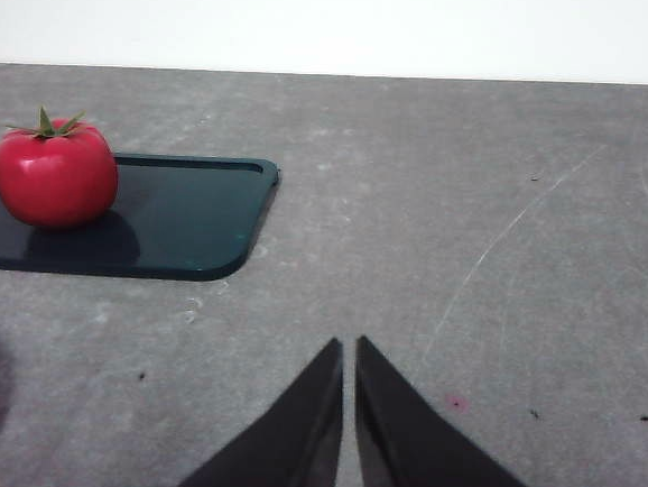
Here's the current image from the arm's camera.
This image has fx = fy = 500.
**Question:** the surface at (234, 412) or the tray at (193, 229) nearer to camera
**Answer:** the surface at (234, 412)

